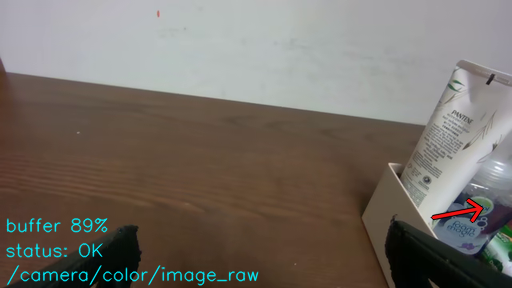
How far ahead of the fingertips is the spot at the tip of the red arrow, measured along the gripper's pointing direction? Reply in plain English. 137 millimetres along the approach axis.
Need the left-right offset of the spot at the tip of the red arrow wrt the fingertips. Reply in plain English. Something like 227 millimetres to the right.
